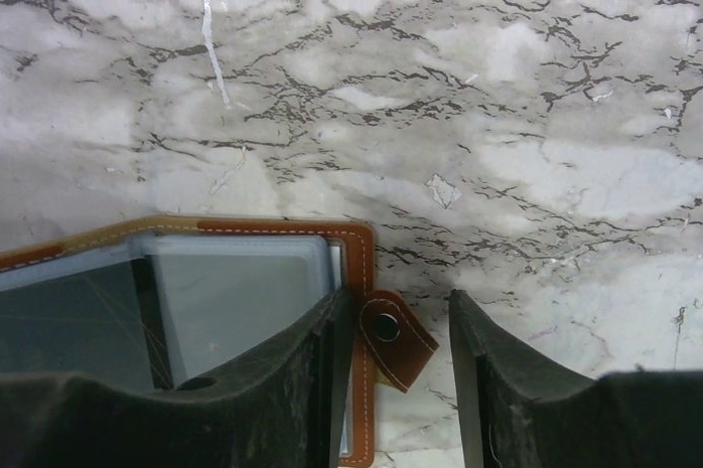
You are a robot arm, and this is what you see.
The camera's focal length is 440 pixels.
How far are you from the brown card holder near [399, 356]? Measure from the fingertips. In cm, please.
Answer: 2.5 centimetres
